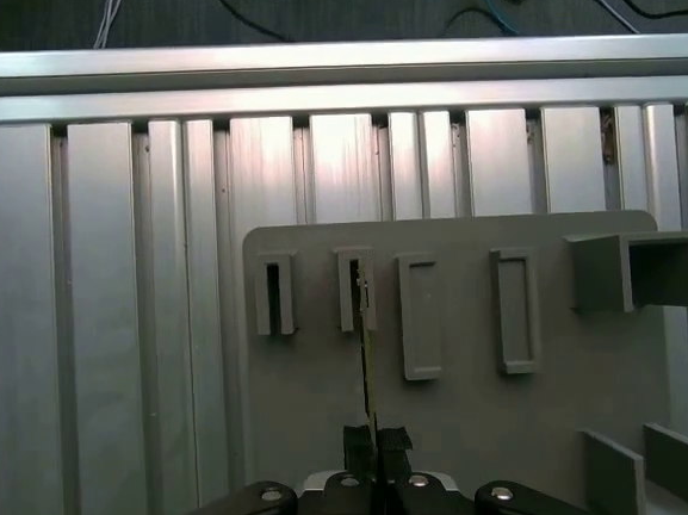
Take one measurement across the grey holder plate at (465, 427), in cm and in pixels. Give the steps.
Actual span: about 20.7 cm
Opposite edges: (248, 372), (665, 358)
Apparent span = sqrt((665 - 248)^2 + (372 - 358)^2) = 417 px
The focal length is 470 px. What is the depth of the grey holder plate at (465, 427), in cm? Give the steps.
Depth = focal length * actual span / apparent span = 470 * 20.7 / 417 = 23.3 cm
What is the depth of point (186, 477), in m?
0.229
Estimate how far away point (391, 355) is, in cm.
22.6
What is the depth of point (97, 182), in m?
0.233
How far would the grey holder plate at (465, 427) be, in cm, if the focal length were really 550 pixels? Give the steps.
Depth = focal length * actual span / apparent span = 550 * 20.7 / 417 = 27.3 cm
